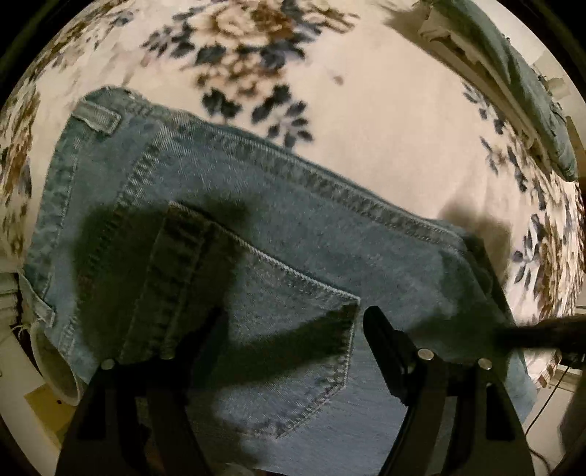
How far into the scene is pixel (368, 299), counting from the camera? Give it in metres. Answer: Pixel (368, 299) sits about 0.14 metres away.
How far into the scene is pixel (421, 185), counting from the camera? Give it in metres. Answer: Pixel (421, 185) sits about 0.13 metres away.
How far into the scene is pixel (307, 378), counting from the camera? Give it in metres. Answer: Pixel (307, 378) sits about 0.13 metres away.
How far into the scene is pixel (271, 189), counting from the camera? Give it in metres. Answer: Pixel (271, 189) sits about 0.12 metres away.
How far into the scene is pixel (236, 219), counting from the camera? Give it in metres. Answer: Pixel (236, 219) sits about 0.13 metres away.
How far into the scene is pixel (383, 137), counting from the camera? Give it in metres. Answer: Pixel (383, 137) sits about 0.12 metres away.
